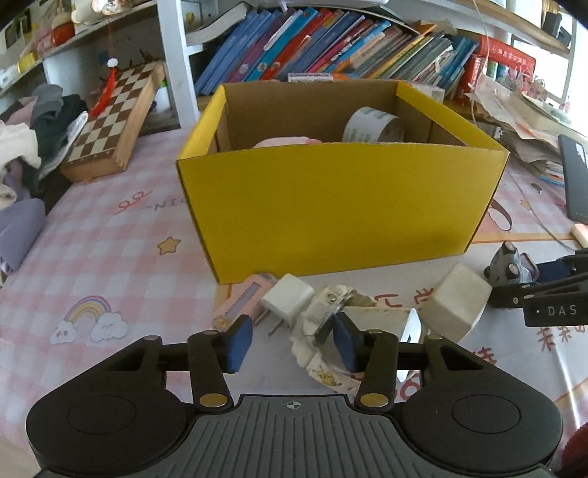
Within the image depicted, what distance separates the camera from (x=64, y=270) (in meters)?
0.24

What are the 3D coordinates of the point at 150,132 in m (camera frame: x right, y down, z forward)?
(-0.325, -0.270, 0.511)

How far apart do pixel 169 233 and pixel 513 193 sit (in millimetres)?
484

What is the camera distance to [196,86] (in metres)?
0.50

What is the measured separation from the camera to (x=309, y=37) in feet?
1.41

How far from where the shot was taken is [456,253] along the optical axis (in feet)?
0.78

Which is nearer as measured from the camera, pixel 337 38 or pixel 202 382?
pixel 202 382

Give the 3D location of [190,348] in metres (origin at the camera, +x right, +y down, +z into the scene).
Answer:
(-0.036, 0.033, 0.086)

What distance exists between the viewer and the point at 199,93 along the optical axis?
51.6 cm

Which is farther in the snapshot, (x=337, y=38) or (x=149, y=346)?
(x=337, y=38)

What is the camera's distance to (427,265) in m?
0.23

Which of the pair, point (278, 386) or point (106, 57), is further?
point (106, 57)

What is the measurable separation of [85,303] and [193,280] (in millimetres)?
124

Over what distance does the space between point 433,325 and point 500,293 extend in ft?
0.22

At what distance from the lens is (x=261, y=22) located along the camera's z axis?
1.343 feet

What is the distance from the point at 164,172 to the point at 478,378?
16.70 inches

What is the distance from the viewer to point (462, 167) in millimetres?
161
